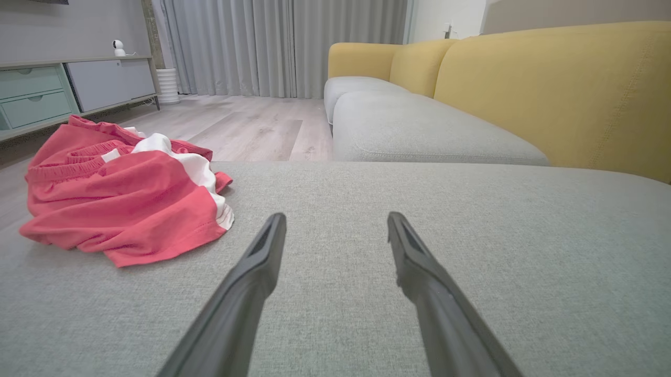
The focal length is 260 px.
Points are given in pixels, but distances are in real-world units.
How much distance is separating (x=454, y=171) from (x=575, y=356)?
299mm

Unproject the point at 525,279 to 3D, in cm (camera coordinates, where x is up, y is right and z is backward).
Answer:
(-6.7, 16.1, -21.3)

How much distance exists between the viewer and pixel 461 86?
1253mm

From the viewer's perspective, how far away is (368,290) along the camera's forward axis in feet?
0.664

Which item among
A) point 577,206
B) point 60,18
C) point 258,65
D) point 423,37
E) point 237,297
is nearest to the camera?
point 237,297

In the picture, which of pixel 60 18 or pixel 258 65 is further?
pixel 258 65

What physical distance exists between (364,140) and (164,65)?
11.182ft

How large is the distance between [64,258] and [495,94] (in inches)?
49.51

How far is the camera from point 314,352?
0.537ft

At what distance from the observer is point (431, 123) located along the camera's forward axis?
0.765 m

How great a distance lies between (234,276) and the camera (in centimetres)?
7.2

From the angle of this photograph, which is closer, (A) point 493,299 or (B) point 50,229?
(A) point 493,299

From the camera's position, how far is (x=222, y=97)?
11.218 ft

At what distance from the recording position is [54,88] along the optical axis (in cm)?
147.3

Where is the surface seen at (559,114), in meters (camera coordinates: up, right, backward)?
(0.246, 0.636, -0.705)

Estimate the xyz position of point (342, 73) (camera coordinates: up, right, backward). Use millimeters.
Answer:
(1359, 67, -2708)

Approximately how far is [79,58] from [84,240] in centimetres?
228.1

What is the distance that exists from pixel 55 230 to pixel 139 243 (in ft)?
0.259

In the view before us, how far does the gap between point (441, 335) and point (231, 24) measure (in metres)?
4.059

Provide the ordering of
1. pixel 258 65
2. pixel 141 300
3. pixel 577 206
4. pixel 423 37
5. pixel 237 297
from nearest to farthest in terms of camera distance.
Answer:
1. pixel 237 297
2. pixel 141 300
3. pixel 577 206
4. pixel 423 37
5. pixel 258 65

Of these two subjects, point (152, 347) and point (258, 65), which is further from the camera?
point (258, 65)

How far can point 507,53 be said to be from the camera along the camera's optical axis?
0.942m

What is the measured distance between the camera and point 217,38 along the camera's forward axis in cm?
321.9
